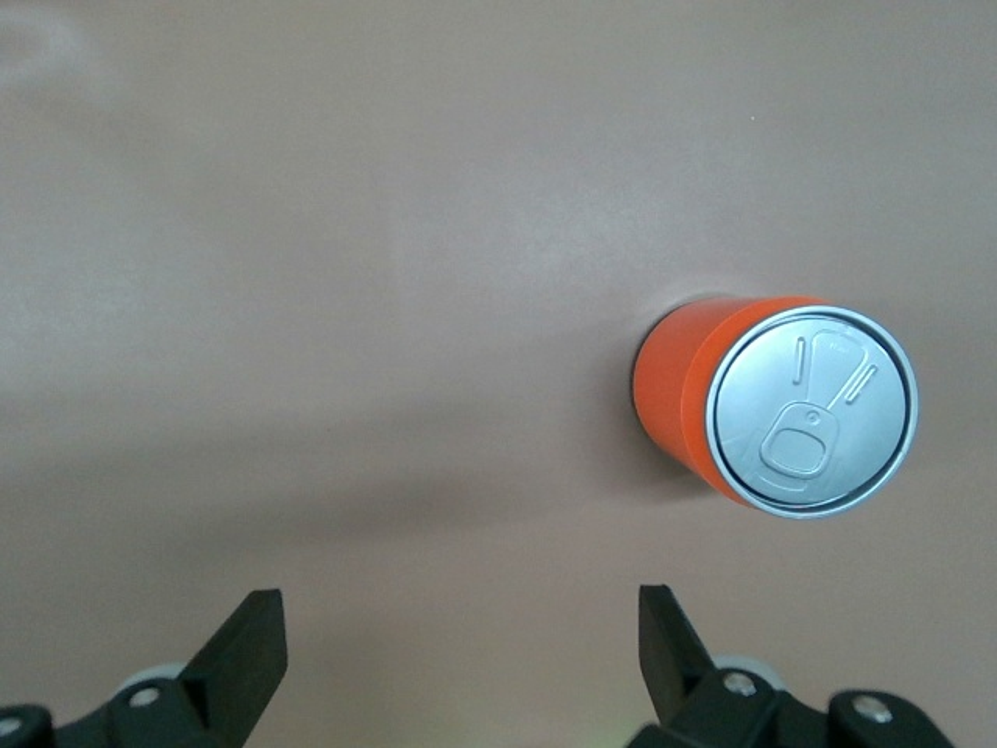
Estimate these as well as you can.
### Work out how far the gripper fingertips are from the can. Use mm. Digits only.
368

